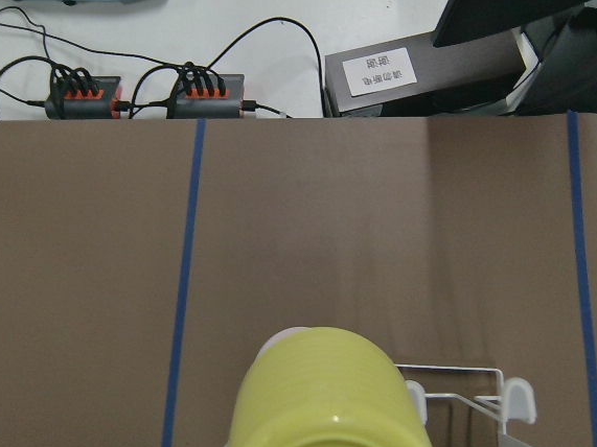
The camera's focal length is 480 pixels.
From the viewpoint of this photo, pixel (38, 437) is 467 millimetres away.
The range from the camera to pixel (226, 398) is 467 millimetres.
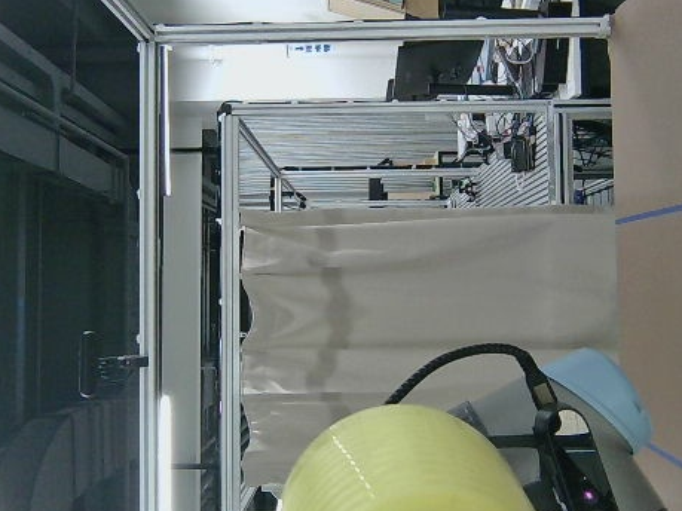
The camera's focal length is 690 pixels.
From the viewpoint of this photo, pixel (106, 372) is 1352 millimetres away.
The range from the camera to pixel (568, 193) is 1936 millimetres.
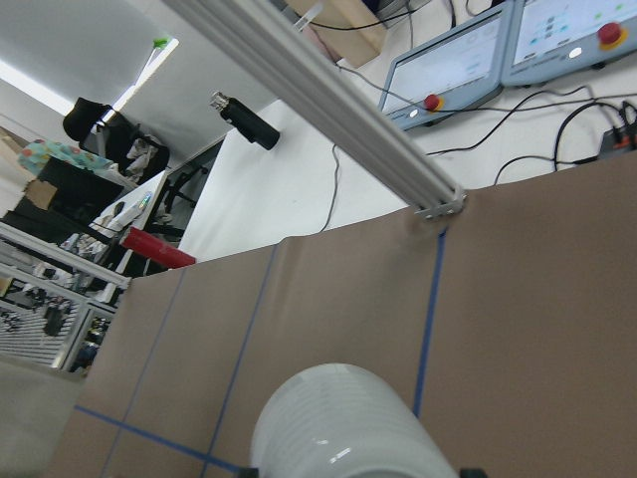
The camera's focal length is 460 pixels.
From the viewpoint of this photo, pixel (89, 268) is 1408 millimetres away.
The range from the camera to pixel (411, 310) is 592 millimetres.
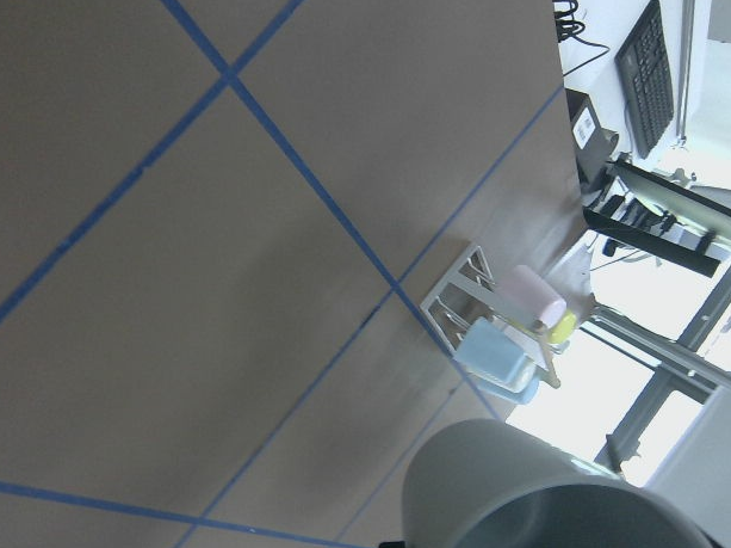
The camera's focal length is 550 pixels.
From the viewpoint of this photo, pixel (220, 363) is 599 millimetres away.
The range from the camera to pixel (206, 153) is 475 millimetres.
